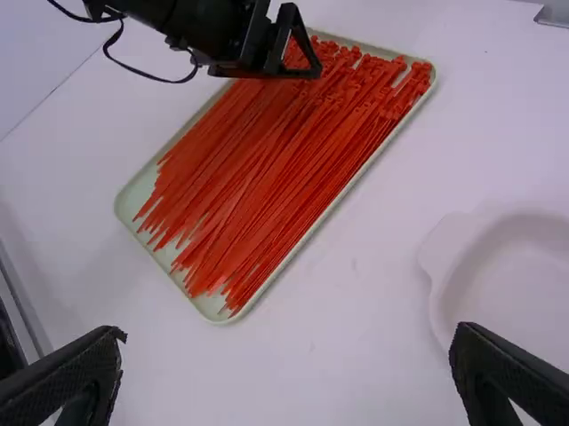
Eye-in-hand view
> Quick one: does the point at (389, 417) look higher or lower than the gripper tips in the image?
lower
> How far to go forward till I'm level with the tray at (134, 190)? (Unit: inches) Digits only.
14.3
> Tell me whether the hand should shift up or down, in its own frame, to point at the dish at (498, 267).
down
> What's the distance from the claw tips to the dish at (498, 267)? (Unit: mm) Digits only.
256
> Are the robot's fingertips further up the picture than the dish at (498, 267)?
no
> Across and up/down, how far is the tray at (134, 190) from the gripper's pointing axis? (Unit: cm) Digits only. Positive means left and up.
+20.5, -9.8
